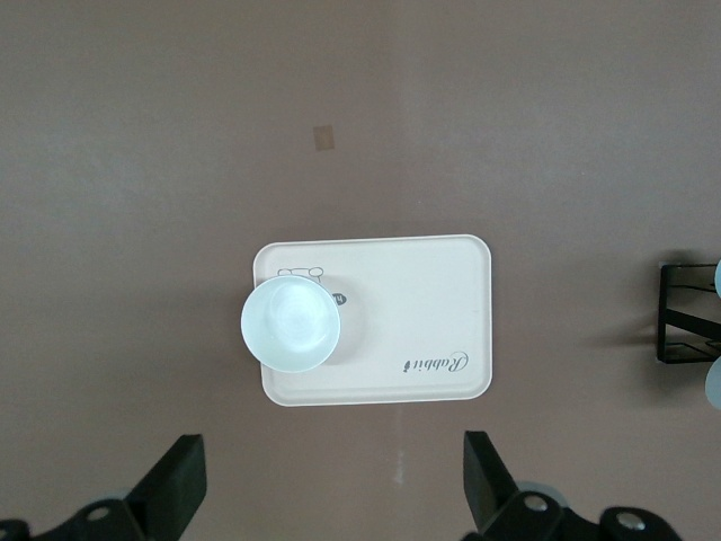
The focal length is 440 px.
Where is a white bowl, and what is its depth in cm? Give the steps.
Location: (288, 318)
Endpoints: (241, 324), (339, 324)
Span in pixels = 339 - 241 = 98 px
Physical span ≈ 11.8 cm
Depth = focal length · physical span / span in pixels = 440 · 11.8 / 98 = 53.0 cm
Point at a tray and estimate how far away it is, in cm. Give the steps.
Location: (411, 295)
Endpoints: (371, 239), (378, 403)
Span in pixels = √((378 - 371)² + (403 - 239)²) = 164 px
Physical span ≈ 22.1 cm
Depth = focal length · physical span / span in pixels = 440 · 22.1 / 164 = 59.3 cm
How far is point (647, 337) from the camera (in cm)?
57.8
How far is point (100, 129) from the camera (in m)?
0.552
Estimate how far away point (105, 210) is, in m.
0.565
